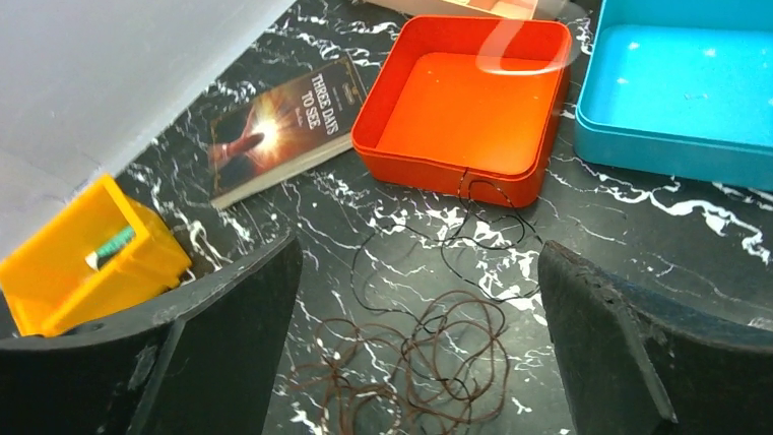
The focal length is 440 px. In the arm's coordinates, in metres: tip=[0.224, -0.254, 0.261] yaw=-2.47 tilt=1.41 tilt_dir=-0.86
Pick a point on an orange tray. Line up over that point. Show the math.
Orange tray: at (458, 120)
Spot straight below the gripper: (489, 366)
Error right in the image ≈ -0.013 m
Error up in the image ≈ 0.252 m
Image right, in the arm's axes = (cos(yaw), sin(yaw)) = (cos(-2.47), sin(-2.47)) = (-0.783, -0.622)
Image up, in the arm's axes = (-sin(yaw), cos(yaw)) = (0.622, -0.783)
Move = error right × image right + error up × image up = -0.013 × (-0.783, -0.622) + 0.252 × (0.622, -0.783) = (0.167, -0.189) m
Goal = tip + move = (0.224, -0.254) + (0.167, -0.189) = (0.391, -0.443) m
Length of the move = √(0.167² + (-0.189)²) = 0.252 m
Lined up to begin with (within 0.02 m)? 0.252 ≥ 0.02, so no
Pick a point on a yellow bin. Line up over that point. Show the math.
Yellow bin: at (103, 288)
Spot straight below the gripper: (489, 366)
Error right in the image ≈ -0.349 m
Error up in the image ≈ 0.072 m
Image right, in the arm's axes = (cos(yaw), sin(yaw)) = (cos(-2.47), sin(-2.47)) = (-0.783, -0.622)
Image up, in the arm's axes = (-sin(yaw), cos(yaw)) = (0.622, -0.783)
Move = error right × image right + error up × image up = -0.349 × (-0.783, -0.622) + 0.072 × (0.622, -0.783) = (0.318, 0.161) m
Goal = tip + move = (0.224, -0.254) + (0.318, 0.161) = (0.542, -0.093) m
Length of the move = √(0.318² + 0.161²) = 0.356 m
Lined up to begin with (within 0.02 m)? 0.356 ≥ 0.02, so no
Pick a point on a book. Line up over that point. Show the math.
Book: at (282, 132)
Spot straight below the gripper: (489, 366)
Error right in the image ≈ -0.223 m
Error up in the image ≈ 0.269 m
Image right, in the arm's axes = (cos(yaw), sin(yaw)) = (cos(-2.47), sin(-2.47)) = (-0.783, -0.622)
Image up, in the arm's axes = (-sin(yaw), cos(yaw)) = (0.622, -0.783)
Move = error right × image right + error up × image up = -0.223 × (-0.783, -0.622) + 0.269 × (0.622, -0.783) = (0.342, -0.072) m
Goal = tip + move = (0.224, -0.254) + (0.342, -0.072) = (0.566, -0.326) m
Length of the move = √(0.342² + (-0.072)²) = 0.349 m
Lined up to begin with (within 0.02 m)? 0.349 ≥ 0.02, so no
